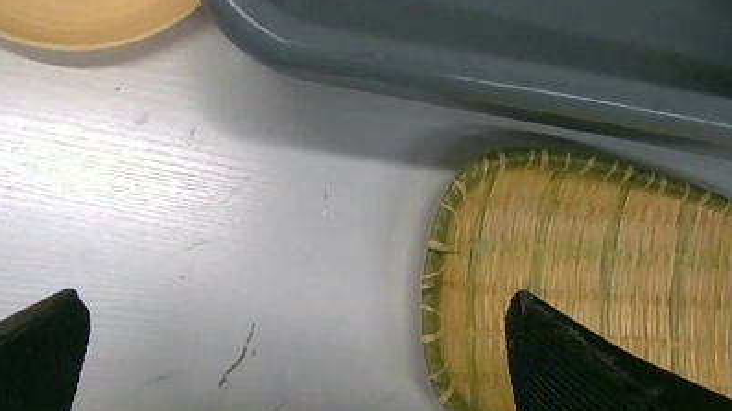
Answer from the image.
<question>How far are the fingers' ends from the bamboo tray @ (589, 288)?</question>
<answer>33.7 cm</answer>
